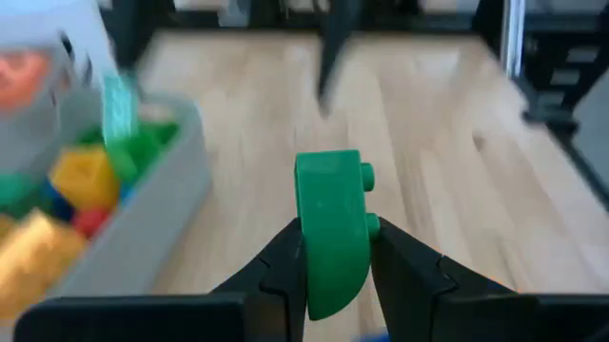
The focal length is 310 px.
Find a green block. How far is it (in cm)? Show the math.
Pixel: (330, 228)
Endpoints: (331, 150), (346, 304)
Span in pixels = sqrt((346 - 331)**2 + (304 - 150)**2) = 155 px
Actual span ~ 4.7 cm
Distance from the camera = focal length * actual span / span in pixels = 310 * 4.7 / 155 = 9.4 cm
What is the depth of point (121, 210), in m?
0.190
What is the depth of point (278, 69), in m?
0.452
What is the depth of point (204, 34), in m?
0.532
